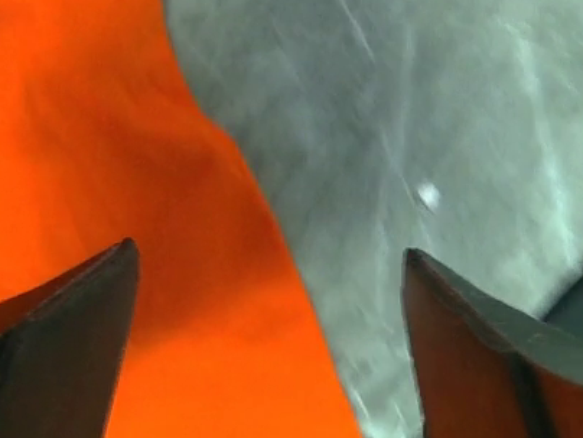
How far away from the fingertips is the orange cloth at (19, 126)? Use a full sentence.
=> The Euclidean distance from the gripper fingertips to the orange cloth is 0.071 m.
